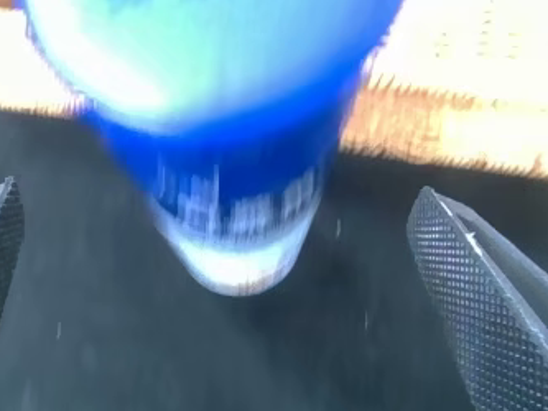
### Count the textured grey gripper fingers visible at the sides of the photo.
Two fingers

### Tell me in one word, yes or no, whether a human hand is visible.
No

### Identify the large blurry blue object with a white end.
It looks like a bottle or similar container, though it is too blurred to be certain.

### how far is point (474, 112) from the bottle seen at (221, 125) in real life
Answer in centimetres. No need to be exact. Say it as you would aloud.
fifteen centimetres

